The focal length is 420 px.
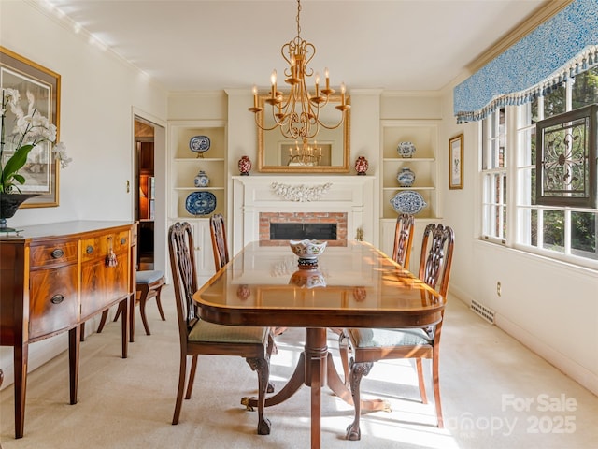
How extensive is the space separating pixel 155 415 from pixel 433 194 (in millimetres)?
4558

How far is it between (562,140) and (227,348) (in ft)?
8.47

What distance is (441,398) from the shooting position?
94.2 inches

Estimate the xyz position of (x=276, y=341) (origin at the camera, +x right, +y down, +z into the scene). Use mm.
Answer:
(-183, 935, 3314)

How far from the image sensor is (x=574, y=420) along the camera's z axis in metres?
2.15

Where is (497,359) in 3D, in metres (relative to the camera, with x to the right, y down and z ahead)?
(1.42, 0.97, 2.97)

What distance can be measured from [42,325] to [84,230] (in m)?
0.59

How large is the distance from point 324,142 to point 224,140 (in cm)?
141

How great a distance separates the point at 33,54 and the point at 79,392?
2.24 metres

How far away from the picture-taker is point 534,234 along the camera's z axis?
3395 millimetres

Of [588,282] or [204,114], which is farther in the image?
[204,114]

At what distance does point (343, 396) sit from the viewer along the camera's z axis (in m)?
2.22

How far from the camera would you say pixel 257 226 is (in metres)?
5.41

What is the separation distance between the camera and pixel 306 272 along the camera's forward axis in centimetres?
216

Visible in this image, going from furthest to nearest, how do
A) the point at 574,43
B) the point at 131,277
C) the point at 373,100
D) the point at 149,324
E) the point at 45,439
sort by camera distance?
1. the point at 373,100
2. the point at 149,324
3. the point at 131,277
4. the point at 574,43
5. the point at 45,439

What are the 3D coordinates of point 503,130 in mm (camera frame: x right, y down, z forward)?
(1925, -885, 3918)

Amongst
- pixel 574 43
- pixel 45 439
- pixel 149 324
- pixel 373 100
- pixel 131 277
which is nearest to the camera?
pixel 45 439

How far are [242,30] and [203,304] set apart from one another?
2.74 metres

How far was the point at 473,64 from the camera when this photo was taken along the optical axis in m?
4.32

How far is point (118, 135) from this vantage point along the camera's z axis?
4.11 m

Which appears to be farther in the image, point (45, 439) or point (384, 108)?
point (384, 108)

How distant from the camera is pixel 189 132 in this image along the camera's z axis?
5.85 meters
